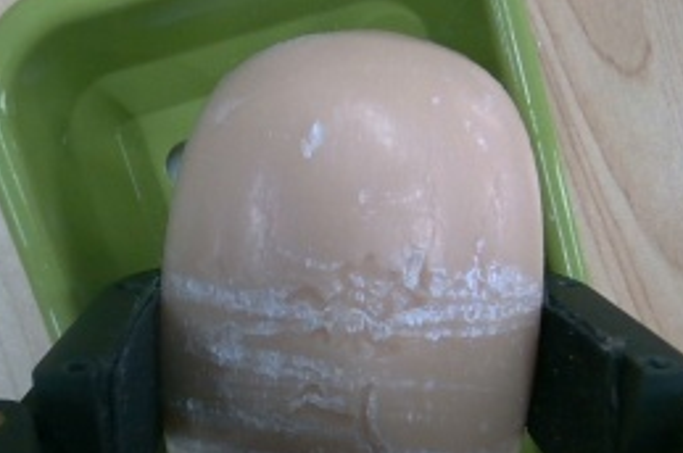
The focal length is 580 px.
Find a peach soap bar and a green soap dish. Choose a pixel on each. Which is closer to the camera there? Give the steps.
Peach soap bar: pixel (357, 240), depth: about 7.2 cm
Green soap dish: pixel (32, 122), depth: about 9.4 cm
Compare the depths: 7.2 < 9.4
Answer: peach soap bar
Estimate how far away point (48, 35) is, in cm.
9.0
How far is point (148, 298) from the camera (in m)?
0.08
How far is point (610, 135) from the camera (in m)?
0.14
